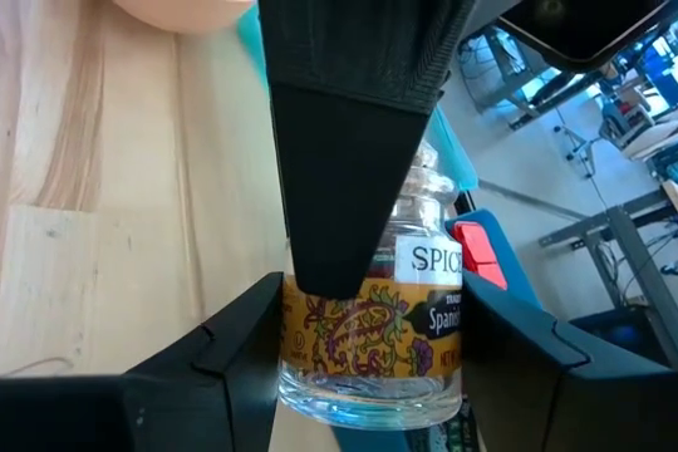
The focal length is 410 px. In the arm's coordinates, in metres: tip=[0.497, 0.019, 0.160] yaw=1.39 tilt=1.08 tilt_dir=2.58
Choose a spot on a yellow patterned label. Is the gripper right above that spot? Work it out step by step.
Yellow patterned label: at (349, 329)
Spot straight below the gripper: (375, 293)
Offset right in the image ≈ -0.021 m
Offset up in the image ≈ -0.019 m
Image right, in the arm's axes = (cos(yaw), sin(yaw)) = (cos(1.39), sin(1.39)) = (0.180, 0.984)
Image up, in the arm's axes = (-sin(yaw), cos(yaw)) = (-0.984, 0.180)
Move = offset right · image right + offset up · image up = -0.021 · (0.180, 0.984) + (-0.019) · (-0.984, 0.180) = (0.015, -0.024) m
Goal = tip + move = (0.497, 0.019) + (0.015, -0.024) = (0.512, -0.005) m
Distance to move = √(0.015² + (-0.024)²) = 0.028 m
Lined up (within 0.02 m)? 0.028 ≥ 0.02, so no
